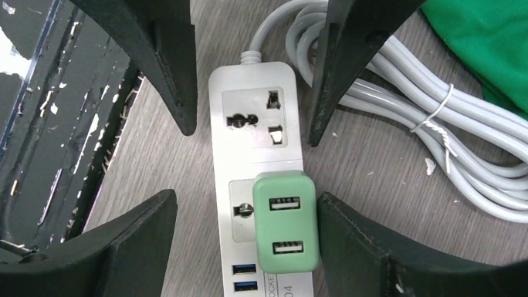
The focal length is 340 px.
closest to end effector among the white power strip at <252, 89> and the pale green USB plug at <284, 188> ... the pale green USB plug
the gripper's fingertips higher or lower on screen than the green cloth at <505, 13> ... lower
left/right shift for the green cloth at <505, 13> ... 14.7 cm right
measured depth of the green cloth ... 18.6 cm
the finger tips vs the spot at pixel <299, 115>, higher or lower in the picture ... lower
